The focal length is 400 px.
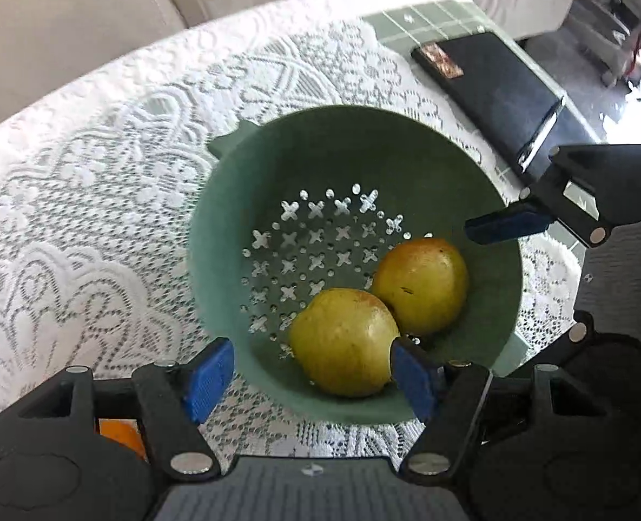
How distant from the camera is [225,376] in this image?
128 millimetres

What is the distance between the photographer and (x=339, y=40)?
1.281 ft

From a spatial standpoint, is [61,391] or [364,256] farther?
[364,256]

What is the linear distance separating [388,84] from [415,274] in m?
0.226

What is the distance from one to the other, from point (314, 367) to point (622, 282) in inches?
6.62

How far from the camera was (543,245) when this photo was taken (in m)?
0.328

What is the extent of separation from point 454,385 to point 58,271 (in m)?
0.299

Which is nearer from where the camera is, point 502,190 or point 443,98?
point 502,190

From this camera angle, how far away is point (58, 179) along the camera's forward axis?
0.974ft

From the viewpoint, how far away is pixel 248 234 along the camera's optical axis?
0.928 feet

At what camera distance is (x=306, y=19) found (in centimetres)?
39.8

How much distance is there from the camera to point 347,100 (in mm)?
358

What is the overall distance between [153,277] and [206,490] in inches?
9.80

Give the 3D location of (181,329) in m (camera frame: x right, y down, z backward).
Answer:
(-0.097, 0.049, -0.269)

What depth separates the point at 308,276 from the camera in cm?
29.3

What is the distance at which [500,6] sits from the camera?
2.208 feet

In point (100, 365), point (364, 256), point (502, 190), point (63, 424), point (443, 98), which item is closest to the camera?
point (63, 424)

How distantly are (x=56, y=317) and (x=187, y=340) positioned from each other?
0.109m

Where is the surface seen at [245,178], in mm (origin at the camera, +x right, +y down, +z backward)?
(-47, -52, -249)

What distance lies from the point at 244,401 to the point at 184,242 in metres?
0.125

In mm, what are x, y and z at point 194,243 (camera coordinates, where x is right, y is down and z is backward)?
(-68, -9, -209)

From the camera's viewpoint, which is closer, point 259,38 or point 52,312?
point 52,312

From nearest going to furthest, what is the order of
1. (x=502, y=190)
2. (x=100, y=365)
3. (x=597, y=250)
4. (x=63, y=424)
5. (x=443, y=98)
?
(x=63, y=424) → (x=597, y=250) → (x=100, y=365) → (x=502, y=190) → (x=443, y=98)
